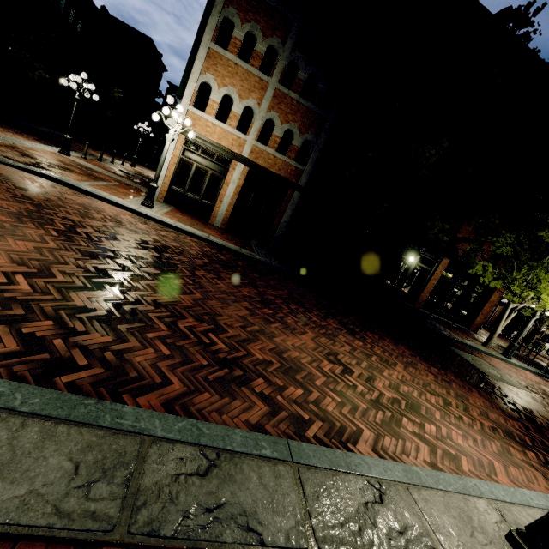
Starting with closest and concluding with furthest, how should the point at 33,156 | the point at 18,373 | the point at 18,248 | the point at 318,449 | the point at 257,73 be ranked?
the point at 18,373, the point at 318,449, the point at 18,248, the point at 33,156, the point at 257,73

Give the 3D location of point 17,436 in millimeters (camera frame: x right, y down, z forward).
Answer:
(-1610, 1013, 1720)

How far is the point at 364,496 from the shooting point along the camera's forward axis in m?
2.44

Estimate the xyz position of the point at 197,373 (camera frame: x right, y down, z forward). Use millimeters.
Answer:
(-893, 1153, 3193)

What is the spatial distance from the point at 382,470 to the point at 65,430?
9.37 feet

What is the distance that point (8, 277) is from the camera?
10.9ft

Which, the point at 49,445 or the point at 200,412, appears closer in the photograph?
the point at 49,445

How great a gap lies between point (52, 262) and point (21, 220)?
5.66 feet

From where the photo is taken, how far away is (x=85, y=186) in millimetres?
8812

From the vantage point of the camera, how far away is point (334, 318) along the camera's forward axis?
25.5ft

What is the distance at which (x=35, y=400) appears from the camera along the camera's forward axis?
6.43ft

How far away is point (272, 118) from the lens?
1234 centimetres

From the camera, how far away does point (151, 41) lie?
3719cm

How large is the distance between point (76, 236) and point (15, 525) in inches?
200

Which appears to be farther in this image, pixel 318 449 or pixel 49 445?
pixel 318 449

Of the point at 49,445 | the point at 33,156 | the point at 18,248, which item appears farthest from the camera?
the point at 33,156

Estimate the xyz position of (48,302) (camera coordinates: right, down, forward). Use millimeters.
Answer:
(-2642, 326, 3209)

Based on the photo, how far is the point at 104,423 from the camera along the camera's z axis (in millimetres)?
2018

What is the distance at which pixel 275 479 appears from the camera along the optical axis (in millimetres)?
2217

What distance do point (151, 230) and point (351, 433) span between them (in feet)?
23.7

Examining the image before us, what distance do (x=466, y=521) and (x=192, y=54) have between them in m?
18.2

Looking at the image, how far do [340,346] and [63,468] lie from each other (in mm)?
5065

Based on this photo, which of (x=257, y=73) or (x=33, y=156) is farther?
(x=257, y=73)
